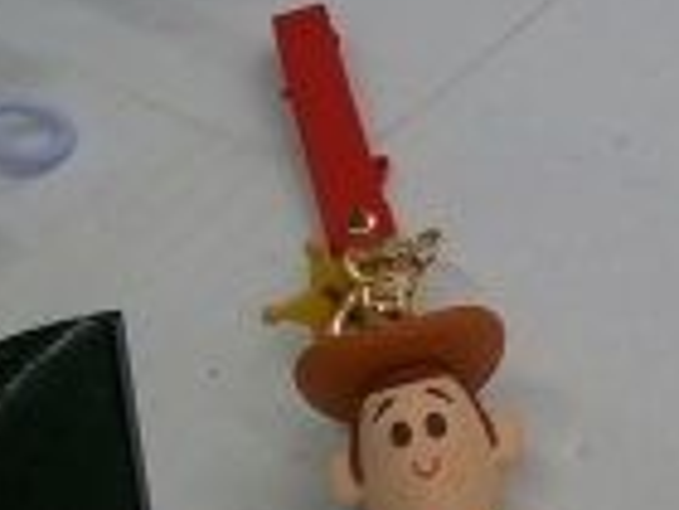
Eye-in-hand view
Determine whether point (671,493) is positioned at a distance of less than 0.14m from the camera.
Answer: no
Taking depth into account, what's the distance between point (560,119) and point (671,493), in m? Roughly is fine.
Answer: 0.12m
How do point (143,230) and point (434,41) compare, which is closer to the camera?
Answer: point (143,230)
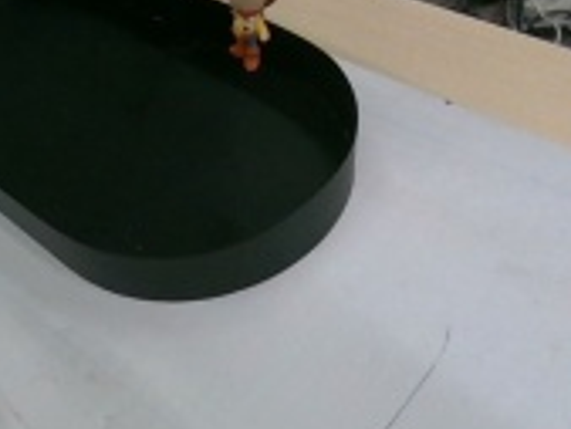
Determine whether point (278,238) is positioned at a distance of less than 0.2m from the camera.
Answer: no
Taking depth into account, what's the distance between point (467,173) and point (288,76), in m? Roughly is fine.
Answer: 0.10m
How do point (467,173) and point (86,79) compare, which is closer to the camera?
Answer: point (467,173)
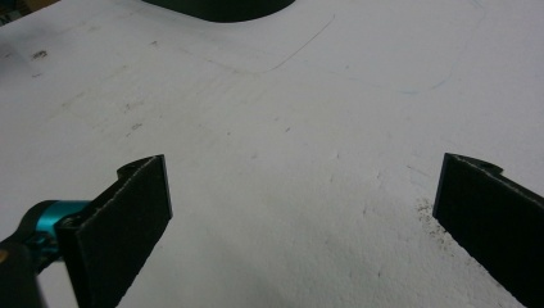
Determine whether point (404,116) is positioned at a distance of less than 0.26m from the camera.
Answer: yes
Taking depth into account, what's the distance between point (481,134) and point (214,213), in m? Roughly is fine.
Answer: 0.17m
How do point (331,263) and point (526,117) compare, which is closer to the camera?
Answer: point (331,263)
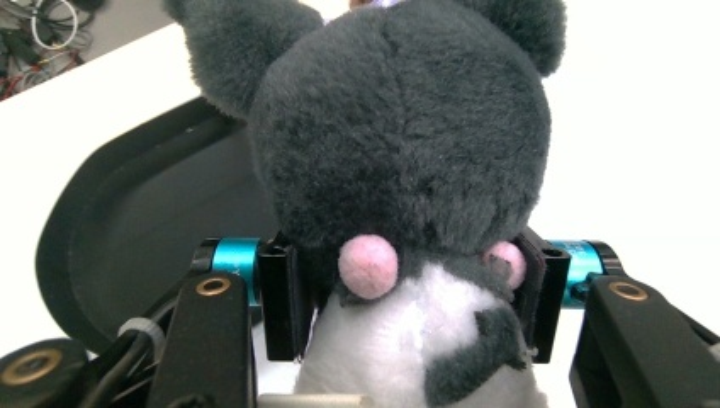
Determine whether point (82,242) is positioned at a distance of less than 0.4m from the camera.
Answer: yes
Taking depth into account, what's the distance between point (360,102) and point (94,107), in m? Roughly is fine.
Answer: 0.32m
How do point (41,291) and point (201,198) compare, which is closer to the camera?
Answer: point (41,291)
